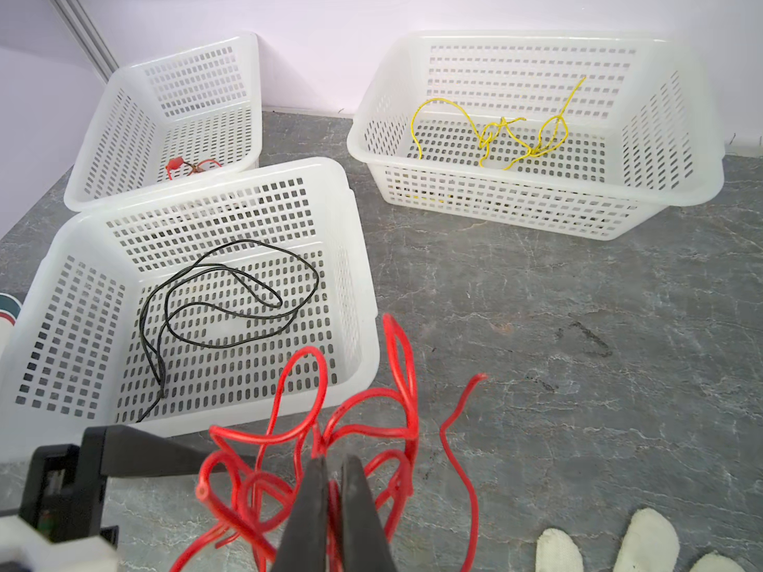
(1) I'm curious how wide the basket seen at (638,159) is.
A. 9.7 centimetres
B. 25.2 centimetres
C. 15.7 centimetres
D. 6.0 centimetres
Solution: B
